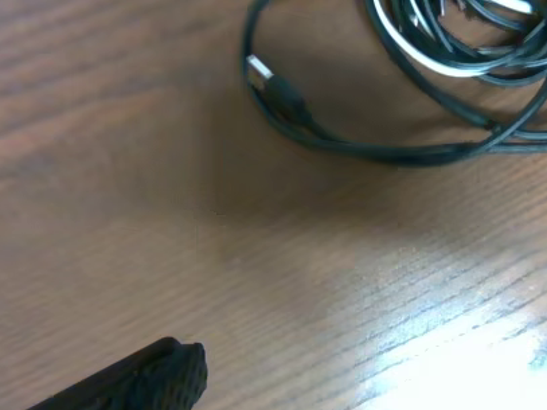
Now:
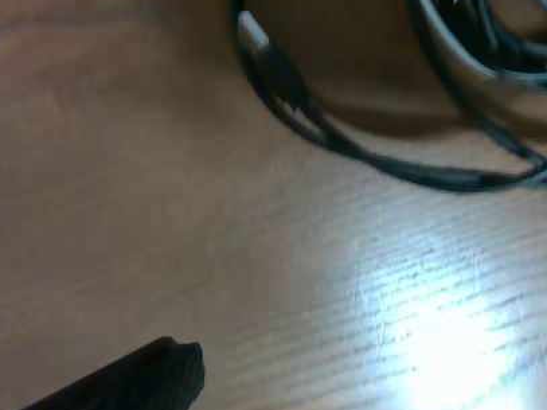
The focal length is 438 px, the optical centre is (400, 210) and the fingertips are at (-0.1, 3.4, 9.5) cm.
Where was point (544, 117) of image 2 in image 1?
[510, 107]
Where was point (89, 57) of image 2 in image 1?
[135, 117]
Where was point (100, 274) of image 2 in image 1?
[139, 302]
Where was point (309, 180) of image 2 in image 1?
[315, 187]
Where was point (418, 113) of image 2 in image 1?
[406, 119]
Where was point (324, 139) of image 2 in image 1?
[317, 140]
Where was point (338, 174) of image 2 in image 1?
[339, 177]
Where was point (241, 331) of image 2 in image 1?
[268, 344]
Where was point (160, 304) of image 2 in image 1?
[193, 324]
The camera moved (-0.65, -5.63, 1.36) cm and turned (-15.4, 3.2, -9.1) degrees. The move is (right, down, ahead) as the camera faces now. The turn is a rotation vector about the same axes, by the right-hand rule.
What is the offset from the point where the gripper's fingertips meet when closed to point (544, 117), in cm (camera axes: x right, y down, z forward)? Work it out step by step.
Same point in image 1: (510, 107)
Lens distortion: small
Without the rotation = (510, 107) rotated by (15.4, -3.2, 9.1) degrees = (520, -7)
Parallax in y = -7 - 117 = -124 px
Pixels from centre = -7 - 210 = -217 px
Depth = (focal length * move down - pixels from centre * move ahead) / parallax = (438 * (-5.63) - (-217) * 1.36) / (-124) = (-2465.94 - (-295.12)) / (-124) = -2170.82 / (-124) = 17.5 cm
Right of the camera = (x - centre x) * depth / focal length = (544 - 400) * 17.5 / 438 = 5.8 cm
Down from the camera = (y - centre y) * depth / focal length = (117 - 210) * 17.5 / 438 = -3.7 cm
From the fingertips = (right, down, depth) - fingertips = (5.8, -3.7, 17.5) - (-0.1, 3.4, 9.5) = (5.9, -7.1, 8.0) cm
If I closed now, would that point be between the fingertips? no
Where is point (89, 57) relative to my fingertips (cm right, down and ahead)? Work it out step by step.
Same point in image 1: (135, 117)
Lens distortion: small
Without the rotation = (135, 117) rotated by (15.4, -3.2, 9.1) degrees = (97, -75)
Parallax in y = -75 - 57 = -132 px
Pixels from centre = -75 - 210 = -285 px
Depth = (focal length * move down - pixels from centre * move ahead) / parallax = (438 * (-5.63) - (-285) * 1.36) / (-132) = (-2465.94 - (-387.6)) / (-132) = -2078.34 / (-132) = 15.7 cm
Right of the camera: about -11.3 cm
Down from the camera: about -5.6 cm
From the fingertips = (right, down, depth) - fingertips = (-11.3, -5.6, 15.7) - (-0.1, 3.4, 9.5) = (-11.2, -9.0, 6.2) cm
If I closed now, would that point be between the fingertips? no
